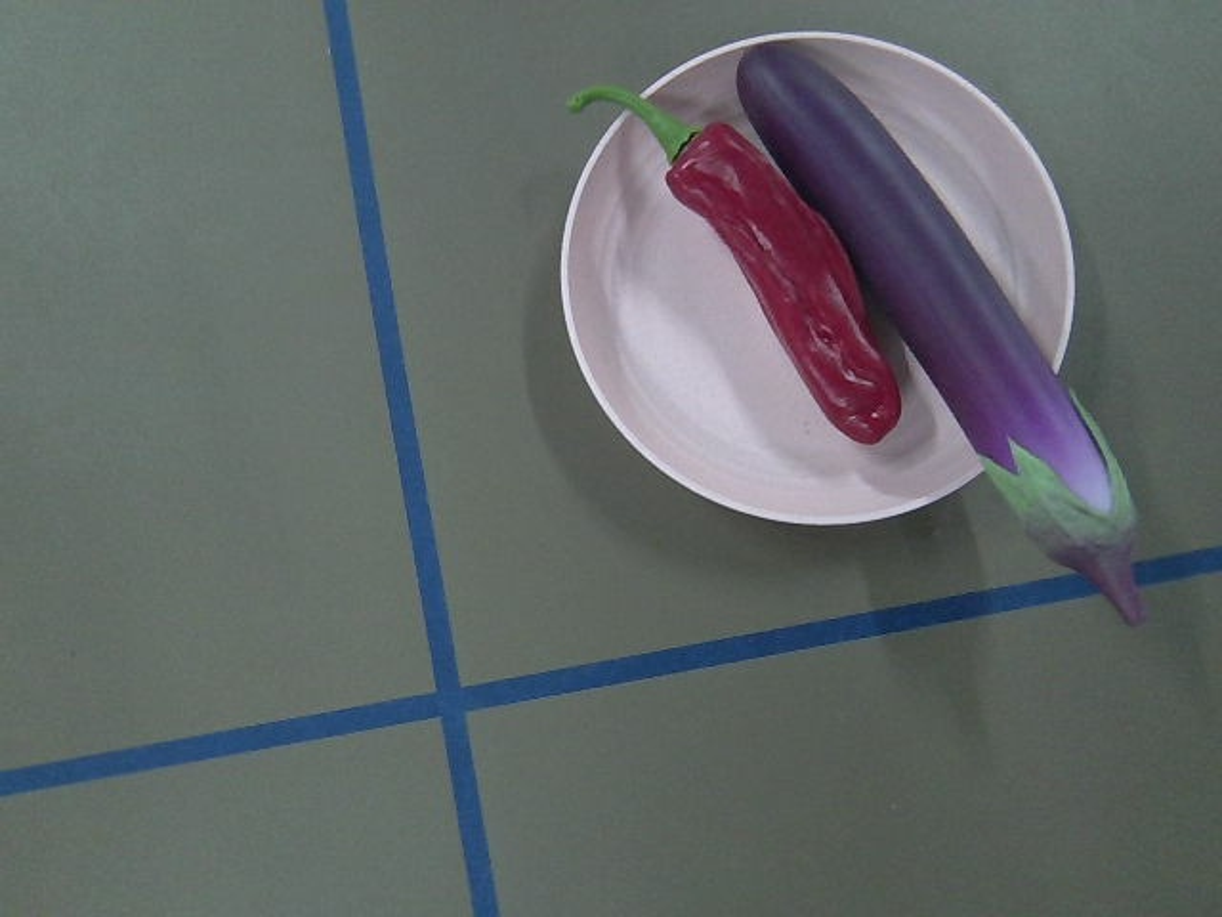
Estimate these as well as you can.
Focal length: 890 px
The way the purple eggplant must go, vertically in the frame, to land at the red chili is up.
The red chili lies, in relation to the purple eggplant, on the left side of it in the image.
